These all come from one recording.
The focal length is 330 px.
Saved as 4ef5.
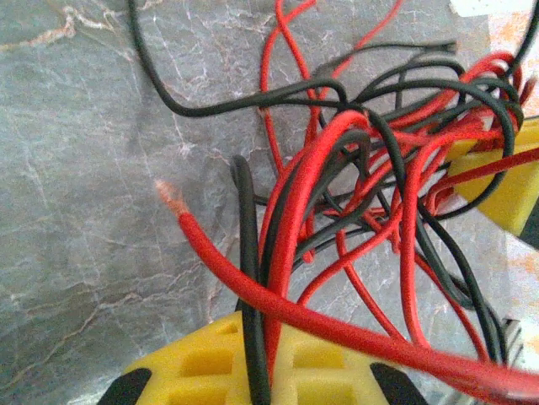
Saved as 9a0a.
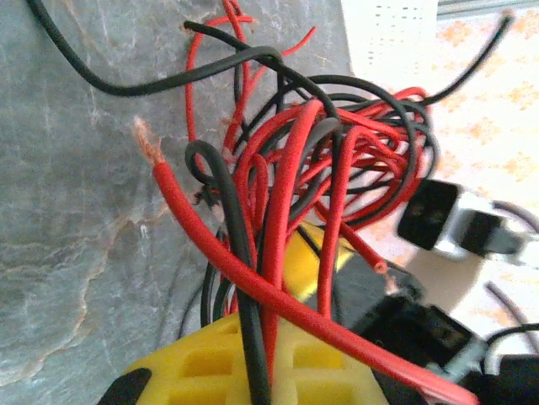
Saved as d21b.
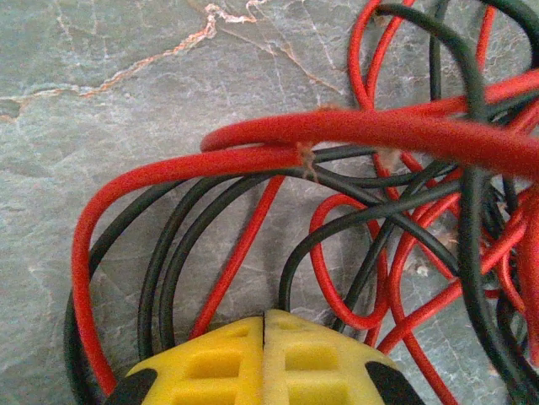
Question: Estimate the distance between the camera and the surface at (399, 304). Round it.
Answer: 4 in

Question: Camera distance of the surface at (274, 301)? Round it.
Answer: 4 in

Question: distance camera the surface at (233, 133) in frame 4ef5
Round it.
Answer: 6 in

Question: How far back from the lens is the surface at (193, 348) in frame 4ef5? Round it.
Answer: 3 in

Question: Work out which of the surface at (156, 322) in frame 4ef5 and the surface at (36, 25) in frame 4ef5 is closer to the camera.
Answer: the surface at (36, 25) in frame 4ef5

